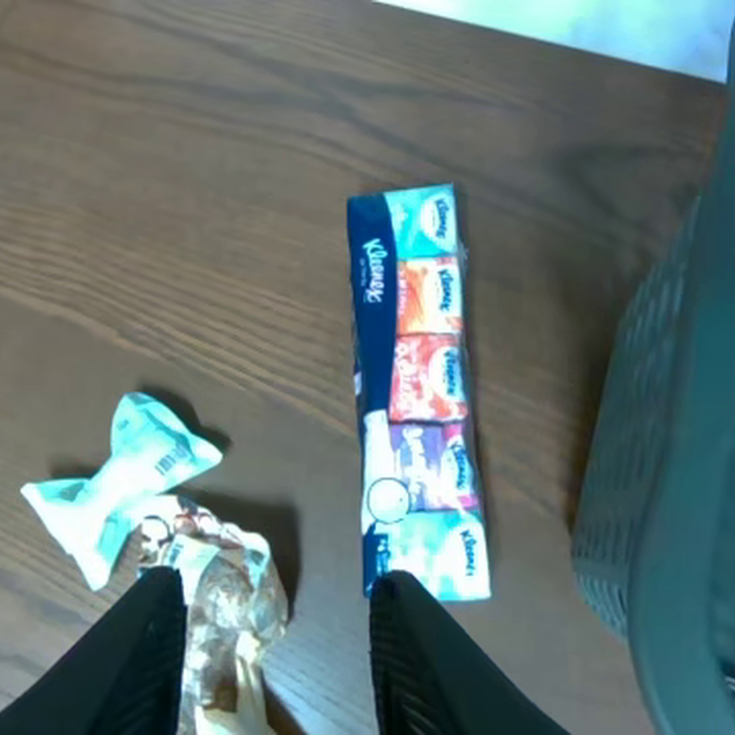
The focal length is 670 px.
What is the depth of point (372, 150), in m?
0.528
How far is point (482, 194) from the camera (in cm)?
50.4
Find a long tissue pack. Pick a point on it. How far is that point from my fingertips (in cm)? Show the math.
Where the fingertips would meet: at (271, 602), depth ≈ 9.5 cm
Long tissue pack: at (421, 507), depth ≈ 39.6 cm
Forward = object depth - fingertip depth = 39.6 - 9.5 = 30.1 cm
Right of the fingertips ≈ 8.6 cm
Down from the fingertips ≈ 5.0 cm
Total distance = √(forward² + right² + down²) = √(30.1² + 8.6² + 5.0²) = 31.7 cm
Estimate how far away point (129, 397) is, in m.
0.478
